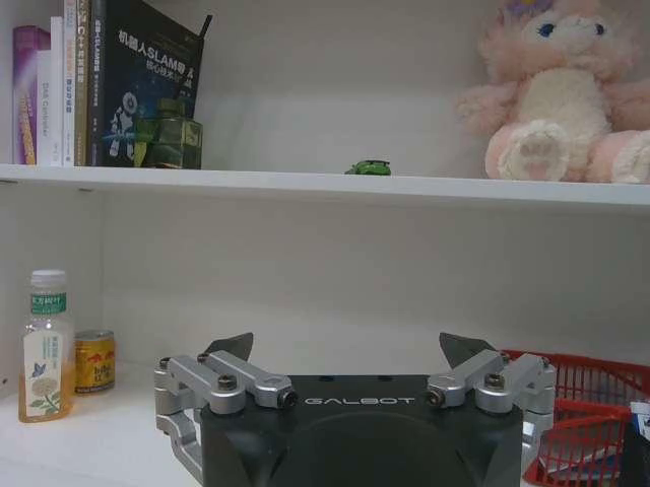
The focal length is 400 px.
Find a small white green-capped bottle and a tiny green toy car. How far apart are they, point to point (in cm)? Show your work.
Small white green-capped bottle: at (44, 345), depth ≈ 52.8 cm
Tiny green toy car: at (368, 167), depth ≈ 44.9 cm
Gap in the image plane ≈ 47.7 cm
Depth gap = 52.8 - 44.9 = 7.9 cm
Total distance = √(gap in the image plane² + depth gap²) = √(47.7² + 7.9²) = 48.3 cm
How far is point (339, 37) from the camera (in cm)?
64.4
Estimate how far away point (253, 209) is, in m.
0.69
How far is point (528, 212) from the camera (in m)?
0.57
